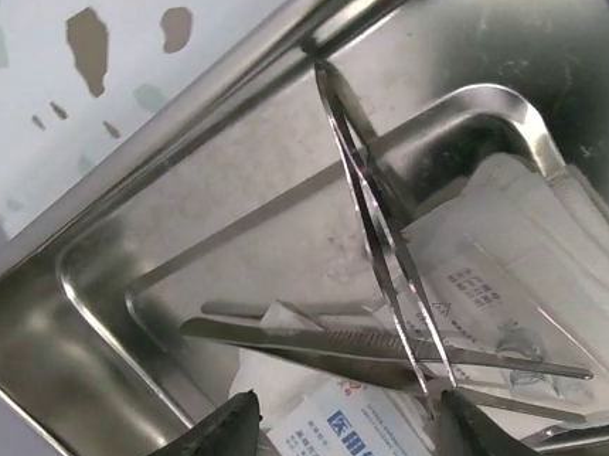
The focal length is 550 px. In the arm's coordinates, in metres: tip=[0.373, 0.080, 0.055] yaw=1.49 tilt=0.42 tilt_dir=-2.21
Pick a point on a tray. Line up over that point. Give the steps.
Tray: pixel (4, 323)
Where the gripper would land: (389, 330)
Gap right in the image ≈ -0.145 m
Gap up in the image ≈ -0.021 m
Image right, in the arm's axes = (cos(yaw), sin(yaw)) = (cos(1.49), sin(1.49)) = (0.081, 0.997)
Image up, in the arm's axes = (-sin(yaw), cos(yaw)) = (-0.997, 0.081)
Move = gap right * image right + gap up * image up = -0.145 * (0.081, 0.997) + (-0.021) * (-0.997, 0.081) = (0.009, -0.146) m
Target = tip + move = (0.373, 0.080) + (0.009, -0.146) = (0.382, -0.066) m
Distance to move = sqrt(0.009^2 + (-0.146)^2) = 0.146 m
Lined up before the move (within 0.02 m)? 0.146 >= 0.02, so no
